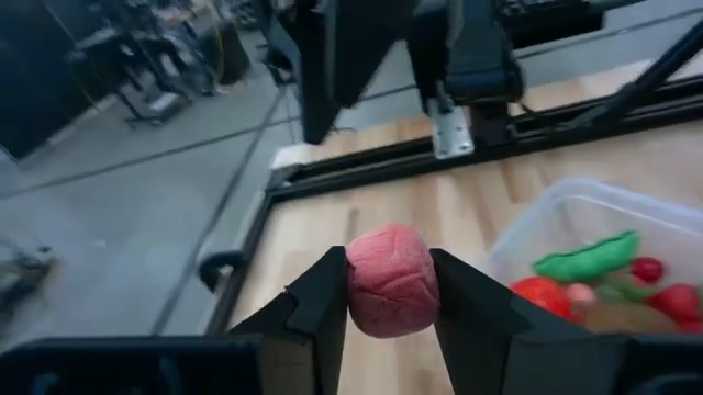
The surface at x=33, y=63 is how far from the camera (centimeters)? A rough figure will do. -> 339 centimeters from the camera.
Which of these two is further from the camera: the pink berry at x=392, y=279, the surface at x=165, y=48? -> The surface at x=165, y=48 lies farther out.
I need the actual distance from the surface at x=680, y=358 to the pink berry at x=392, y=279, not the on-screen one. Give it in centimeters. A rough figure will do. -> Around 7 centimeters.
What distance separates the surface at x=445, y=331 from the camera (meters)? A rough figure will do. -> Roughly 0.09 meters.
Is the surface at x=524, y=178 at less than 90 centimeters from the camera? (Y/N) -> Y
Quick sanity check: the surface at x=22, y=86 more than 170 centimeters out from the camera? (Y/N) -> Y
